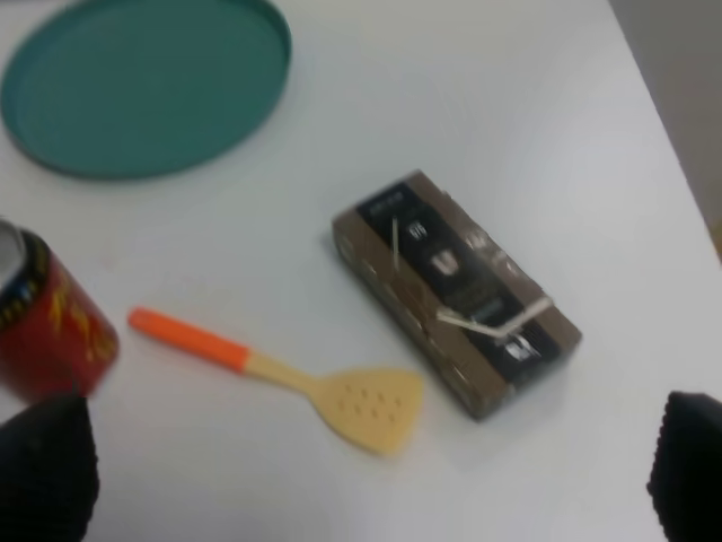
how long is the box actually, not in the image
Answer in a sentence. Answer: Measured along its longest side, the box is about 14.3 cm.
How broad is the box? Answer in a sentence. Answer: The box is approximately 7.2 cm in width.
